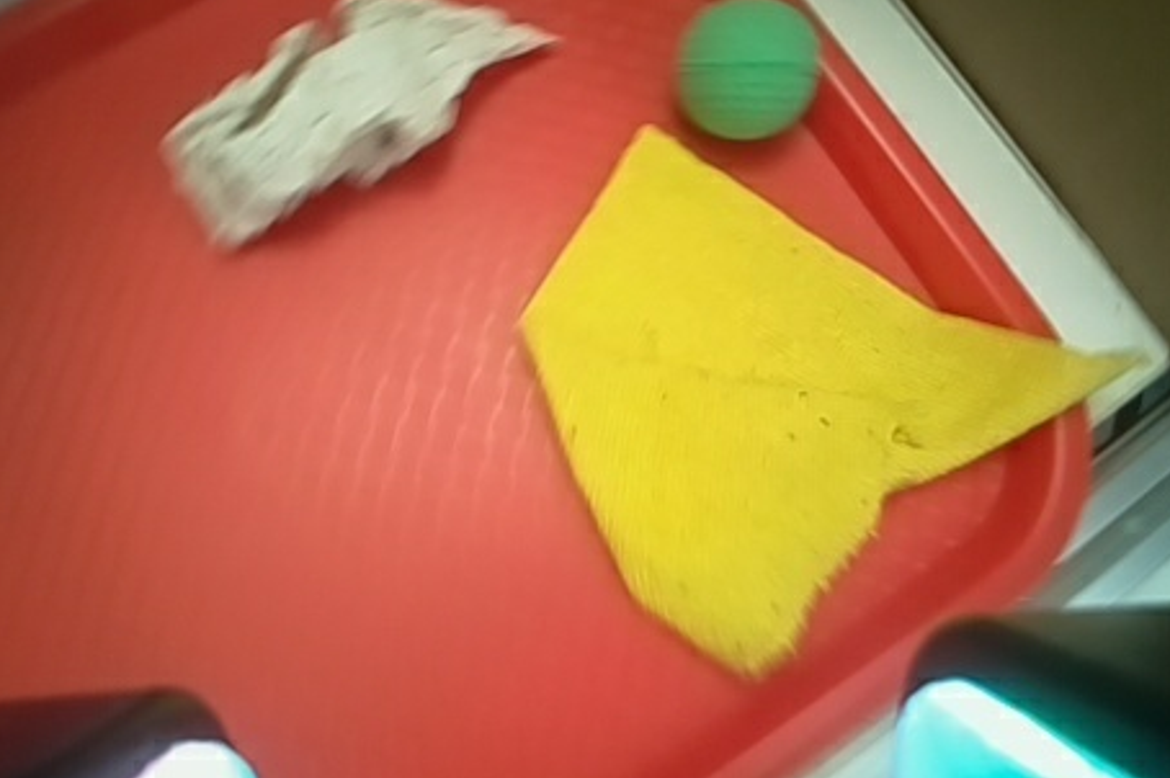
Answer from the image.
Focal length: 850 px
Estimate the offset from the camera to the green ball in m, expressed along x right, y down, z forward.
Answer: (0.046, -0.096, 0.242)
